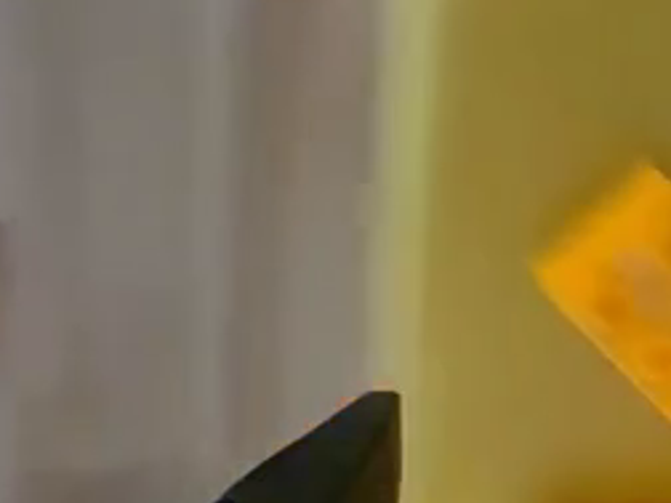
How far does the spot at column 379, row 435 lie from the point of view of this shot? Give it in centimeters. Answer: 9.1 cm
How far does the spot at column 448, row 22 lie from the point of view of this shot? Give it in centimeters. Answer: 17.1 cm
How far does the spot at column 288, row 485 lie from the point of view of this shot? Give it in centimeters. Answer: 7.9 cm
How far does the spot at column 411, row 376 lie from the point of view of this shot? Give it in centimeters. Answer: 19.6 cm
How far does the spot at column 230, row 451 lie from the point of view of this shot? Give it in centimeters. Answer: 20.4 cm
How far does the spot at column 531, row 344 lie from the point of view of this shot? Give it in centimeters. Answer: 19.1 cm
